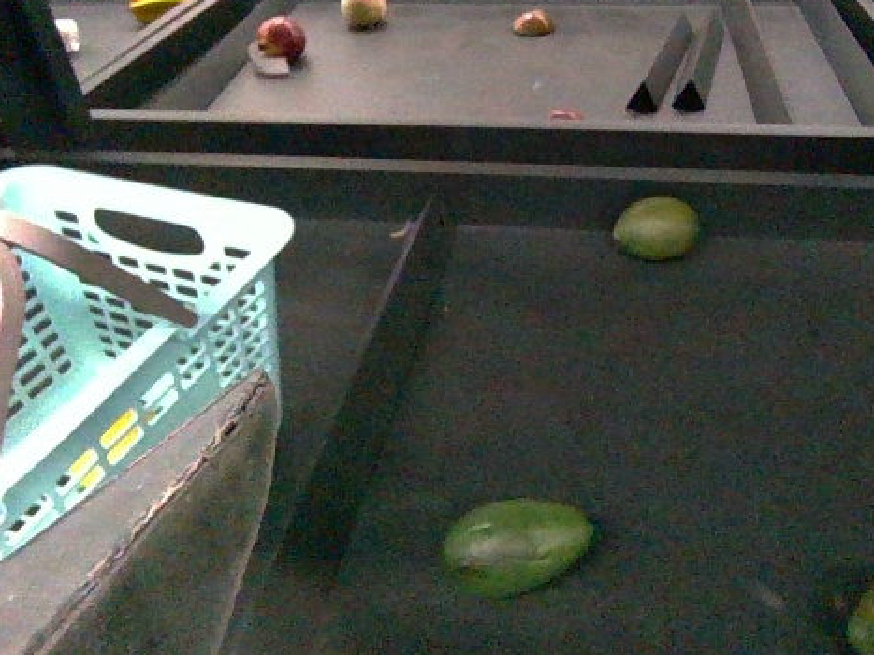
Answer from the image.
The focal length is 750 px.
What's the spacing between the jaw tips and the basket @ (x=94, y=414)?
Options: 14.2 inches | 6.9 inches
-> 14.2 inches
